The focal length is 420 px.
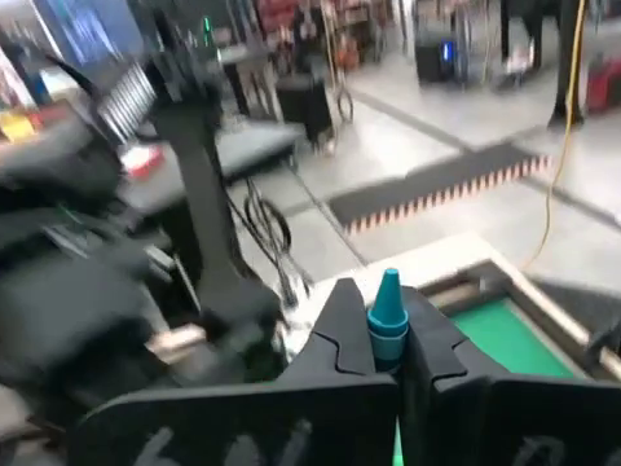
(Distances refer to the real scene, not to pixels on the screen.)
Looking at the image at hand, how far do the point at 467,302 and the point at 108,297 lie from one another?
19.99 inches

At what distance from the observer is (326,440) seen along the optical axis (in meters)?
0.036

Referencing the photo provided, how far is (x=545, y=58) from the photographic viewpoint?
419.1 centimetres

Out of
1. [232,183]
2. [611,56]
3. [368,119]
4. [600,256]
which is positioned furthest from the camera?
[368,119]

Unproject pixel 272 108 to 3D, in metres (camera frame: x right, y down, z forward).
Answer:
(-0.354, -1.186, 4.007)

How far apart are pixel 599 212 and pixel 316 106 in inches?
93.87

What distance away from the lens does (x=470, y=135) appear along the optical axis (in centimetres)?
331.9

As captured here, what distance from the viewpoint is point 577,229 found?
199.7 cm

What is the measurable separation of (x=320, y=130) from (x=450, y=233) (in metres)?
1.923

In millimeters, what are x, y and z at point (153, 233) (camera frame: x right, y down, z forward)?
(-341, 1, 938)

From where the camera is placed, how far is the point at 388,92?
4954 millimetres

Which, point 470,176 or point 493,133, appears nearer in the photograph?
point 470,176

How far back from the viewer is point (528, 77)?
13.657 ft

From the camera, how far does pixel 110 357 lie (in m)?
0.222

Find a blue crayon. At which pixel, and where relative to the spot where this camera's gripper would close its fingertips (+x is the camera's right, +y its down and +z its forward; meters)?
(388, 317), offset (-0.002, -0.002, -0.024)

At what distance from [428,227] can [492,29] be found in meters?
3.315

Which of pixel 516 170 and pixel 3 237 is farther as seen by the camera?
pixel 516 170

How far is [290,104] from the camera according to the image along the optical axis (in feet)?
12.241
